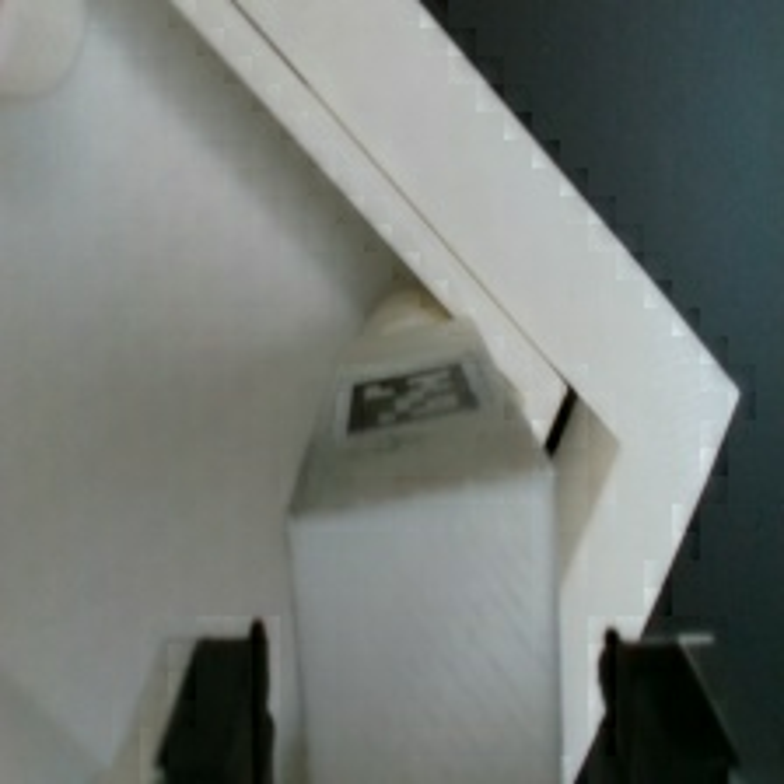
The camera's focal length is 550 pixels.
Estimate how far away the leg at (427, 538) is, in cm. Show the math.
True size ≈ 3.2 cm
Edge pixels: (292, 542), (554, 535)
Apparent size = √((554 - 292)² + (542 - 535)²) = 262 px
Depth = focal length · true size / apparent size = 550 · 3.2 / 262 = 6.7 cm
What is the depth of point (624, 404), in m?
0.123
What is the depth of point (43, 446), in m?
0.153
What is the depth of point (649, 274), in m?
0.149
